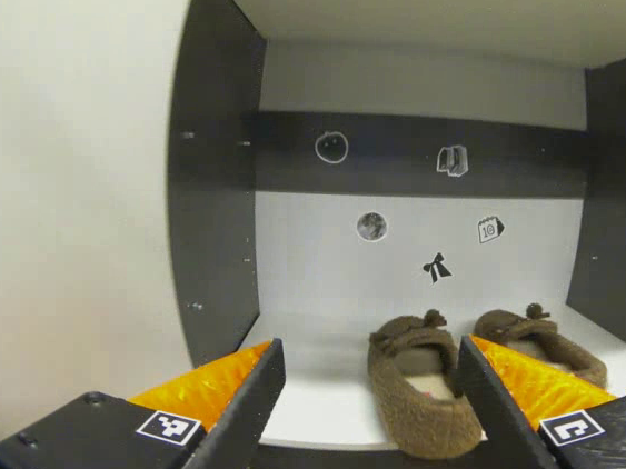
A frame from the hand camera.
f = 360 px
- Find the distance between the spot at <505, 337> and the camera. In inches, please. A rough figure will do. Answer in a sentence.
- The range from the camera to the spot at <505, 337> is 12 inches.
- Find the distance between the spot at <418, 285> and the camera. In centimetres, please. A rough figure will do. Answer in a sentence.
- The spot at <418, 285> has a depth from the camera of 48 centimetres.
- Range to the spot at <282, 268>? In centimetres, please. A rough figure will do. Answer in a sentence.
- In camera coordinates, the spot at <282, 268> has a depth of 49 centimetres.
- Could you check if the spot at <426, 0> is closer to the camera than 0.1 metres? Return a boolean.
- false
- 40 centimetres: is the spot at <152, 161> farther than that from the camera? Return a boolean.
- false
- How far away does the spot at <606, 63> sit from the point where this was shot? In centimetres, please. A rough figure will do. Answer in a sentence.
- Along the camera's viewing axis, the spot at <606, 63> is 31 centimetres out.
